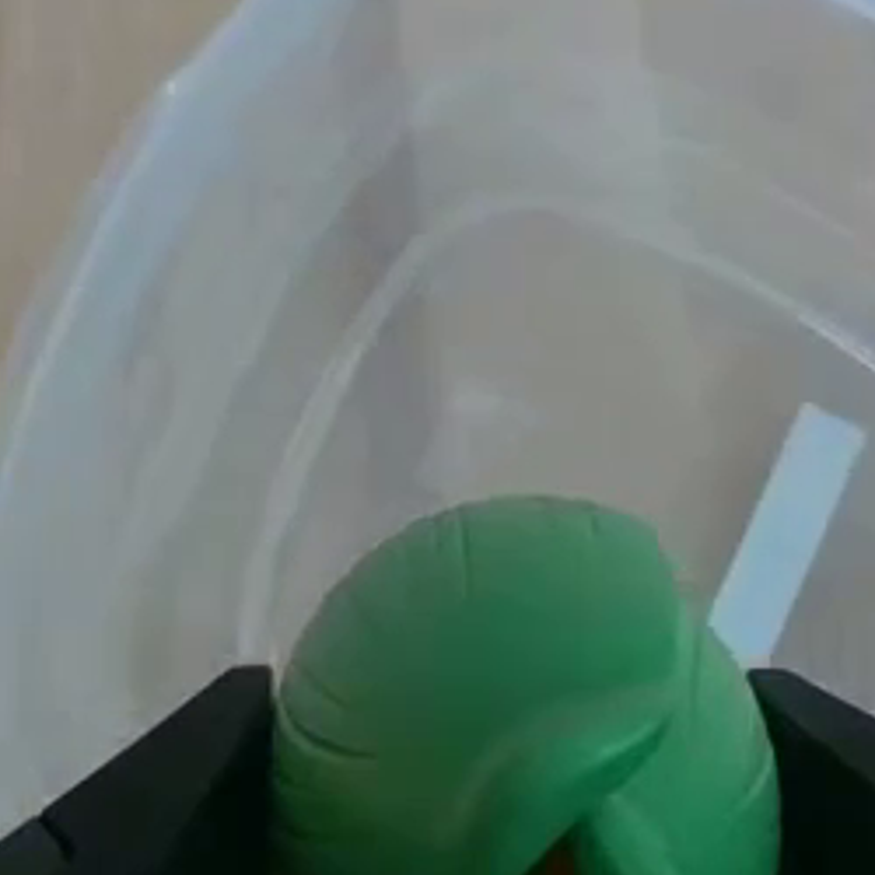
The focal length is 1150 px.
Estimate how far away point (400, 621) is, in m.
0.090
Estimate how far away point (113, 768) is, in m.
0.081
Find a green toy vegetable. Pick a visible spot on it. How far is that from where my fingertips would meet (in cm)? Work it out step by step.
Where the fingertips would meet: at (537, 722), depth ≈ 10.9 cm
Green toy vegetable: at (523, 771), depth ≈ 7.9 cm
Ahead = object depth − fingertip depth = 7.9 − 10.9 = -3.0 cm
Right of the fingertips ≈ -0.4 cm
Down from the fingertips ≈ -0.2 cm
Distance = √(ahead² + right² + down²) = √((-3.0)² + (-0.4)² + (-0.2)²) = 3.0 cm
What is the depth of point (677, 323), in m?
0.194
